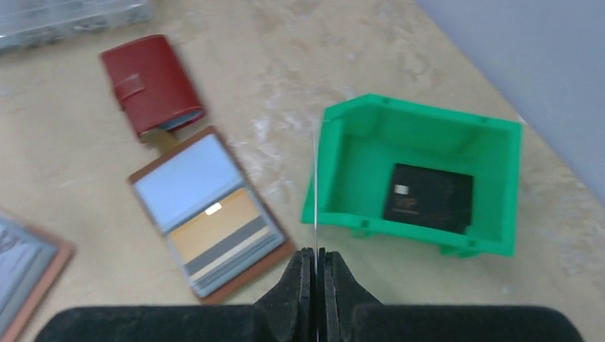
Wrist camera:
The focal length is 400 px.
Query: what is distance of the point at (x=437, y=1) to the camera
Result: about 44.4 centimetres
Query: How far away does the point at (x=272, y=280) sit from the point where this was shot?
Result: about 39.4 centimetres
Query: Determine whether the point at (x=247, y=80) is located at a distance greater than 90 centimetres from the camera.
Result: no
